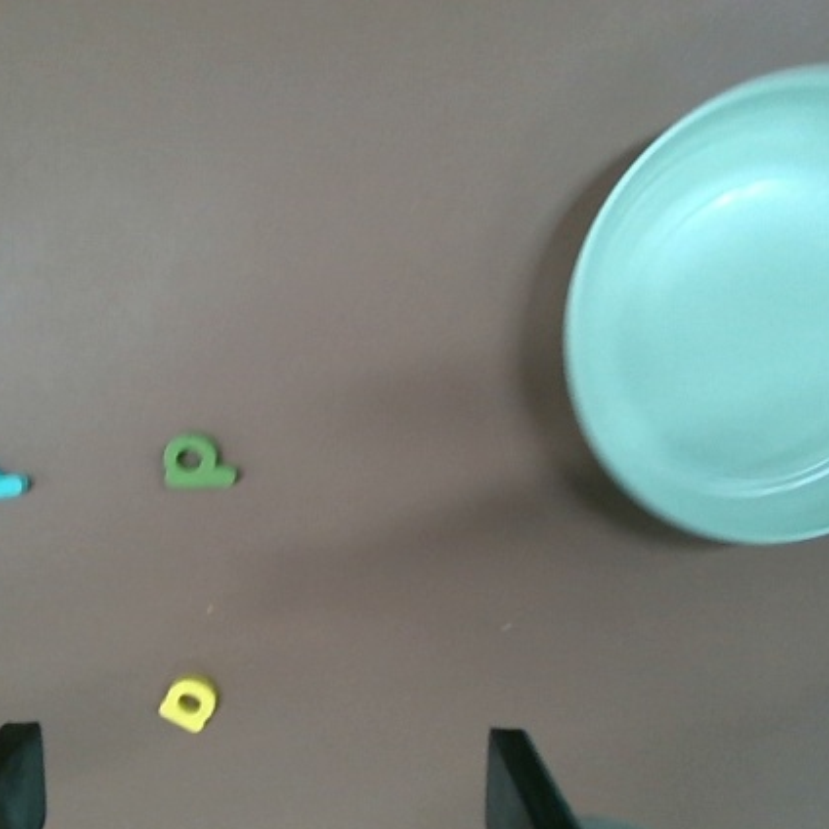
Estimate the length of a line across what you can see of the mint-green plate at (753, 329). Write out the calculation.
Real size ≈ 19.6 cm
Edge pixels: (753, 81), (753, 542)
Apparent size = 542 - 81 = 461 px
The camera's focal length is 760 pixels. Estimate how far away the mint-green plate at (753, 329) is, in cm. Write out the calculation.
Depth = focal length × real size / apparent size = 760 × 19.6 / 461 = 32.3 cm
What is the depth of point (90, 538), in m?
0.364
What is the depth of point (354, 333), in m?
0.345
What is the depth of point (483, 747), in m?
0.390
